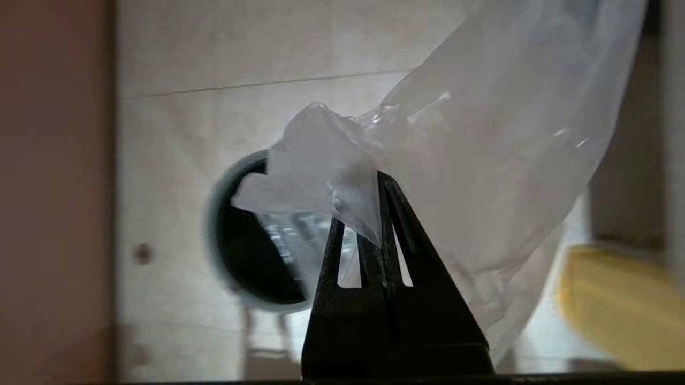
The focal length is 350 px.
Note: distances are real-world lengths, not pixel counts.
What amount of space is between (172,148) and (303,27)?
0.45 metres

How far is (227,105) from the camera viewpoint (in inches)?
33.36

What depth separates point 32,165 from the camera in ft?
2.46

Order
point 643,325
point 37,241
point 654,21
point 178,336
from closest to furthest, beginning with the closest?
1. point 643,325
2. point 654,21
3. point 37,241
4. point 178,336

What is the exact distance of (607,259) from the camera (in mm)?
549

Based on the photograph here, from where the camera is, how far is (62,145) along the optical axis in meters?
0.81

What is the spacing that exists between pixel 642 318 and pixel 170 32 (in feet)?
3.62

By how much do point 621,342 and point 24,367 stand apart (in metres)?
1.13

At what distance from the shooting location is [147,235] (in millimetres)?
924

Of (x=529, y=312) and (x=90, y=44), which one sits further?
(x=90, y=44)

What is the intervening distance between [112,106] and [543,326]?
1.17 m

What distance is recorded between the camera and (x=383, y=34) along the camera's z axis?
2.439ft

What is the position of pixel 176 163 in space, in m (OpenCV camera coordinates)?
(-0.431, -0.078, 0.893)

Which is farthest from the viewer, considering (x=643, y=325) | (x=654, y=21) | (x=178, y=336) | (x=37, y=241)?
(x=178, y=336)

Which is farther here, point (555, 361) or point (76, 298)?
point (76, 298)

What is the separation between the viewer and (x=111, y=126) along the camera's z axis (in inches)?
36.55

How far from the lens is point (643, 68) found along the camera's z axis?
24.23 inches

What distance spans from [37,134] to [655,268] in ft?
3.82

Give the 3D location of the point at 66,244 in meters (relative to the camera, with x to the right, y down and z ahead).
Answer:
(-0.657, 0.122, 0.815)

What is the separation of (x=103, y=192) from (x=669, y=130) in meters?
1.25

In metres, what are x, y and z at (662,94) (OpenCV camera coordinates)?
(0.574, -0.176, 0.610)

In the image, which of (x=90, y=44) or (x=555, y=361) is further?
(x=90, y=44)

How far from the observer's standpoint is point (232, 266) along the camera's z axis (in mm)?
582
